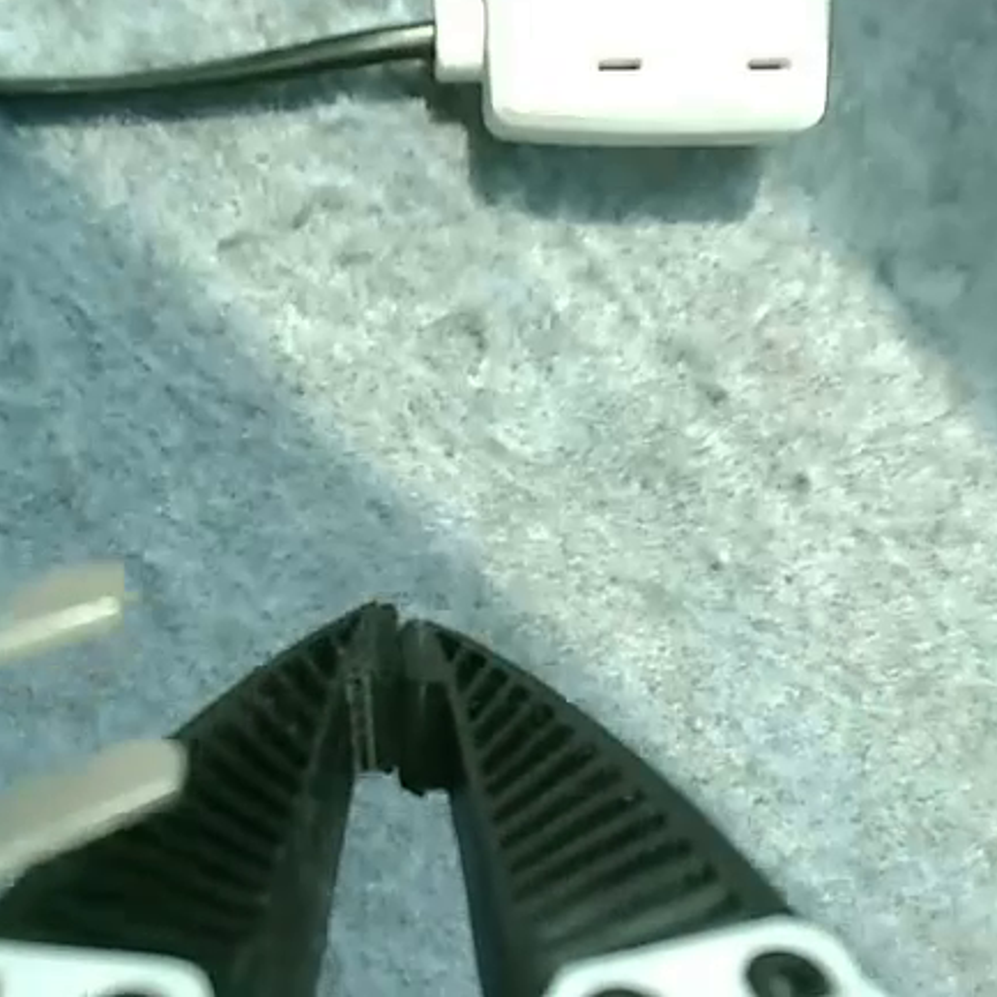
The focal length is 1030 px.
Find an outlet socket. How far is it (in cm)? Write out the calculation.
Position in the image: (659, 26)
Edges: (436, 25), (830, 25)
Apparent span = 830 − 436 = 394 px
True span ≈ 5.8 cm
Distance from the camera = focal length × true span / apparent span = 1030 × 5.8 / 394 = 15.2 cm
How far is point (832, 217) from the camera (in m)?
0.18
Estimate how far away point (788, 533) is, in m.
0.19
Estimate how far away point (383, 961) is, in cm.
19.0
